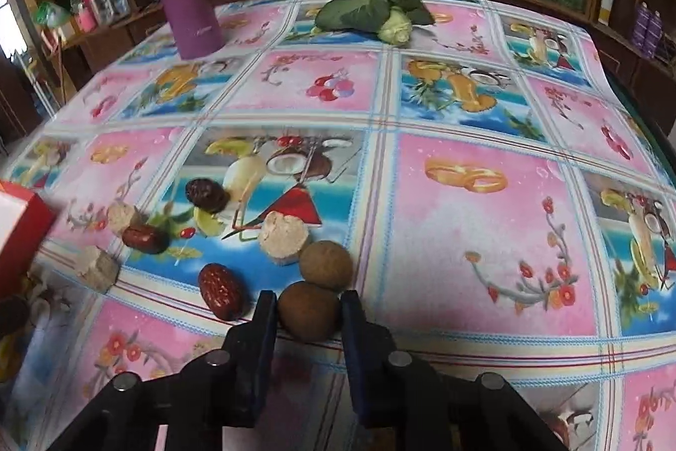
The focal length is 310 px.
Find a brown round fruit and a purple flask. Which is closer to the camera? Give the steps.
Brown round fruit: pixel (324, 262), depth ≈ 12.7 cm
Purple flask: pixel (196, 13), depth ≈ 30.1 cm
Depths: 12.7 < 30.1
Answer: brown round fruit
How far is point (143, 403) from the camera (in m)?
0.063
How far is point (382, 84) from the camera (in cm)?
24.2
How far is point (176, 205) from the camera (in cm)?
18.5
